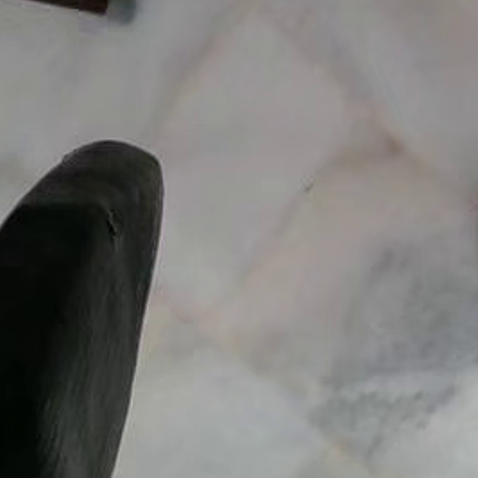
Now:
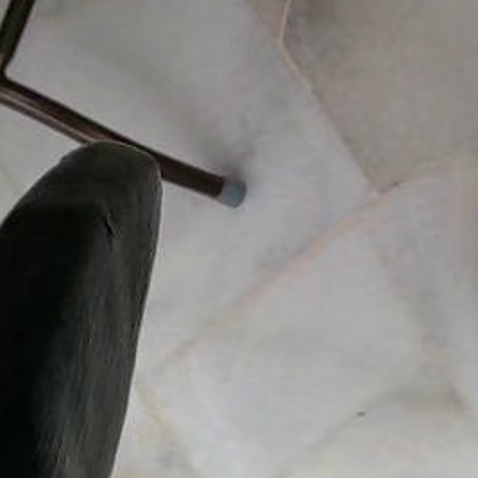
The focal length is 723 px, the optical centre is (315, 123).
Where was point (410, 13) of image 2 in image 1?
out of view
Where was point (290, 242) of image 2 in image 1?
[194, 42]
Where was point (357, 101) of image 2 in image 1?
out of view
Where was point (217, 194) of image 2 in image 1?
[104, 10]
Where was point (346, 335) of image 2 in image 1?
[272, 116]
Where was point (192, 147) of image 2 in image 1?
out of view
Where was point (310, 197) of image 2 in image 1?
out of view
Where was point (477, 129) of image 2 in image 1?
out of view
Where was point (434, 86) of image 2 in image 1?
out of view
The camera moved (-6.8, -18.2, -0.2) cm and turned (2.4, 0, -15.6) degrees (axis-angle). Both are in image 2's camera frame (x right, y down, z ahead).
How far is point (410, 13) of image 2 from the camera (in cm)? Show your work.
Match in image 1: out of view, so can't triangulate
Estimated depth ≈ 65.5 cm
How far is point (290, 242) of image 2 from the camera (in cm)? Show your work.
Match in image 1: (194, 42)
Lens distortion: small
With the camera's turn undone = (194, 42) rotated by (-2.4, 0, 15.6) degrees = (217, 43)
Shift in y = 43 - 242 = -199 px
Pixels from centre = 43 - 123 = -80 px
Depth = (focal length * move down - pixels from centre * move ahead) / shift = (723 * (-18.2) - (-80) * (-0.2)) / (-199) = (-13158.6 - 16) / (-199) = -13174.6 / (-199) = 66.2 cm
